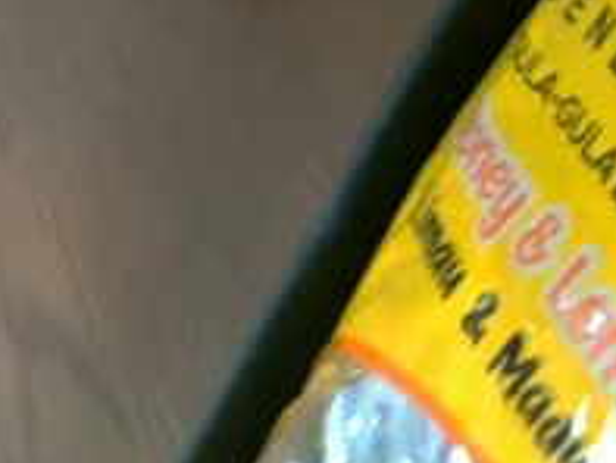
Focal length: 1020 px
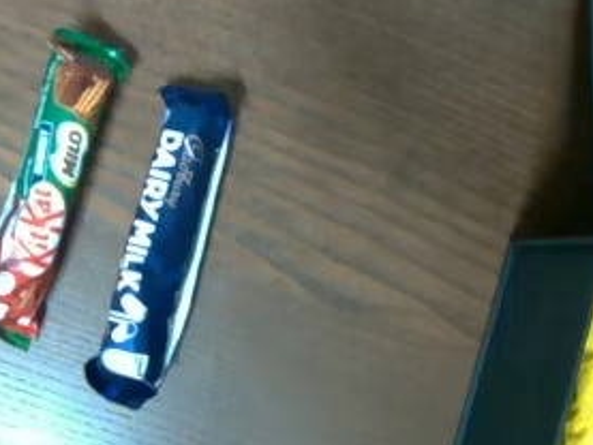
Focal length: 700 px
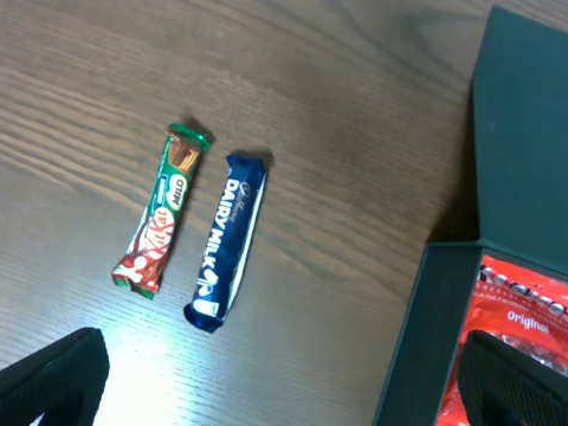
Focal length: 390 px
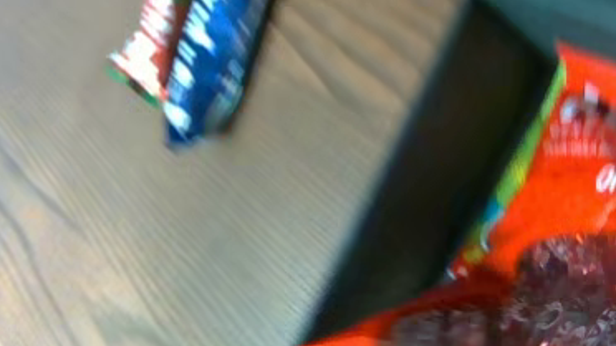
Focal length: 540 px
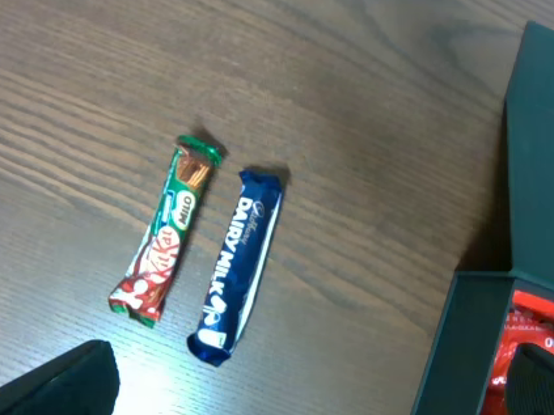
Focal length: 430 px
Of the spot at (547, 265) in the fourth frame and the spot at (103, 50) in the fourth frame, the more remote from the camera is the spot at (103, 50) in the fourth frame.
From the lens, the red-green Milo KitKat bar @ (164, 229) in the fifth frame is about 31 centimeters away.
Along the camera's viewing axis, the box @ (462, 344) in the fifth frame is 29 centimeters out.
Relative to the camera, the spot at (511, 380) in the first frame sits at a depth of 9 centimeters.
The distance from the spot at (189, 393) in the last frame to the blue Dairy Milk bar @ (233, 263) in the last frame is 11 centimeters.
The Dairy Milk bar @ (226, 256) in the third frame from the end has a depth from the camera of 31 centimeters.
